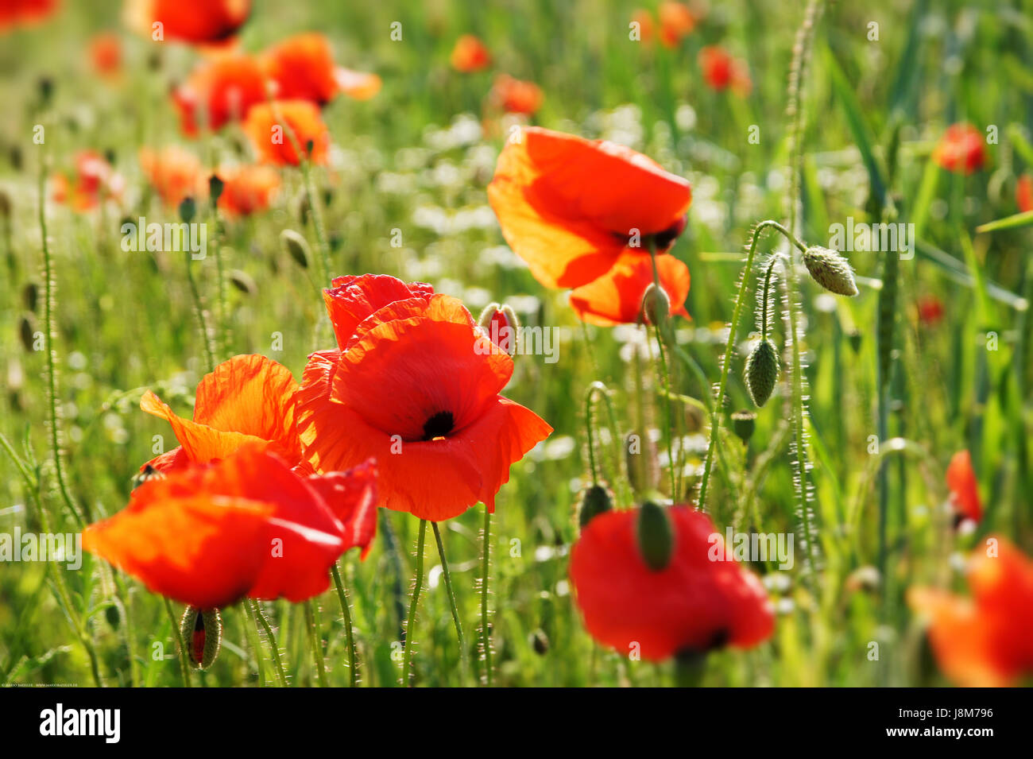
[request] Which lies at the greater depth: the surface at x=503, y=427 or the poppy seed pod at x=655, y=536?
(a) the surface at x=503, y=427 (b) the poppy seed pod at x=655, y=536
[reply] a
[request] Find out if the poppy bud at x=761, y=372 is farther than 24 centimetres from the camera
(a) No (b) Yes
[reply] b
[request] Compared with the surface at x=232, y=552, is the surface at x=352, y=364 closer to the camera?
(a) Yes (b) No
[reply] b
